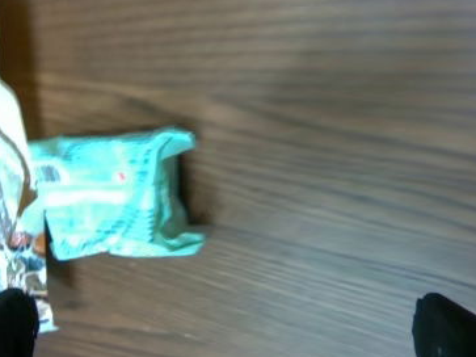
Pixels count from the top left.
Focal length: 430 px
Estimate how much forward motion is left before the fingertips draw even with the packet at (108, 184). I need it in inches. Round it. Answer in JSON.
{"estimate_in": 5}

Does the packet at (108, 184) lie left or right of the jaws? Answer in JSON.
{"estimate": "left"}

